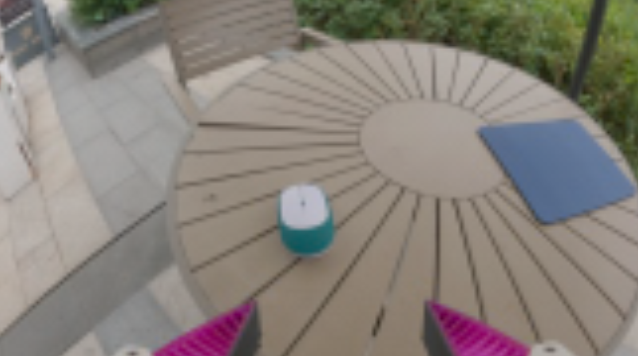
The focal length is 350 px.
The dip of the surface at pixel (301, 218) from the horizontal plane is 12 deg.
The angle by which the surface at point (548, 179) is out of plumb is 90 deg.
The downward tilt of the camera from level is 44 deg.
